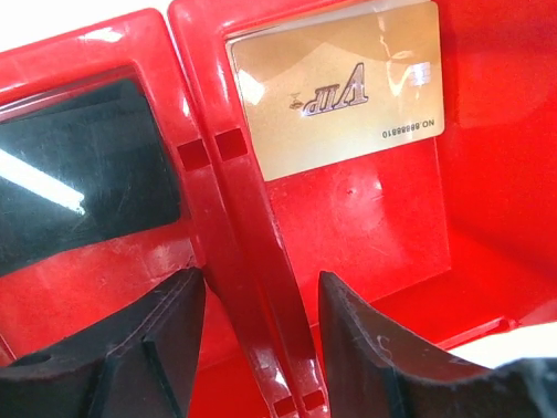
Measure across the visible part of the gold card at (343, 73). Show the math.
Real size ≈ 5.4 cm
Opposite edges: (330, 21), (365, 154)
Apparent size = √((365 − 330)² + (154 − 21)²) = 138 px
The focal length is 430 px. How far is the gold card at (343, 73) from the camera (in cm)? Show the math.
Depth = focal length × real size / apparent size = 430 × 5.4 / 138 = 16.8 cm
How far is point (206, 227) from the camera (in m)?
0.12
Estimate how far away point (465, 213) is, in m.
0.21
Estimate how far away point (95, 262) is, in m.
0.19
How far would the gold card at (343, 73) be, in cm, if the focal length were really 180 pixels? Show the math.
Depth = focal length × real size / apparent size = 180 × 5.4 / 138 = 7.0 cm
